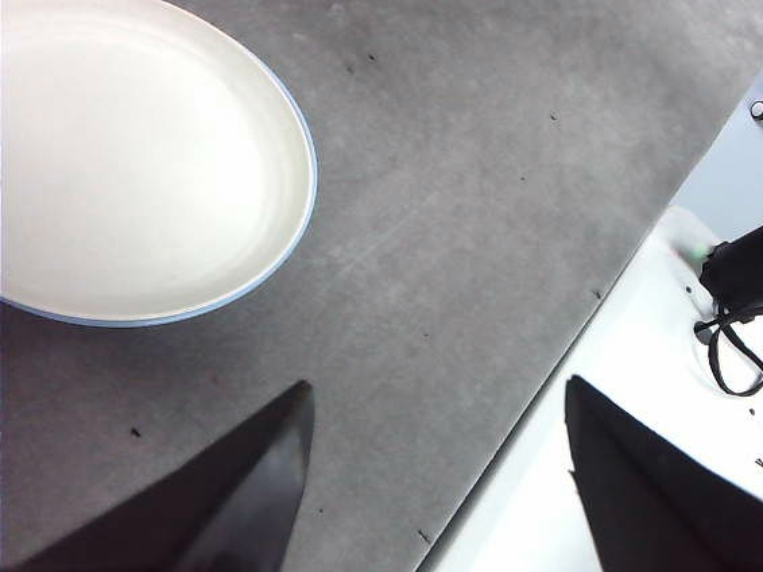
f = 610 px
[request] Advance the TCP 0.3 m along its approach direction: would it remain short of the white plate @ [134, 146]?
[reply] no
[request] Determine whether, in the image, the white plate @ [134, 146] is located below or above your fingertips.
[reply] In the image, the white plate @ [134, 146] is above the fingertips.
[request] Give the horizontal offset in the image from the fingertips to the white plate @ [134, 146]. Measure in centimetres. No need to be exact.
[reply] My estimate is 17 cm to the left.
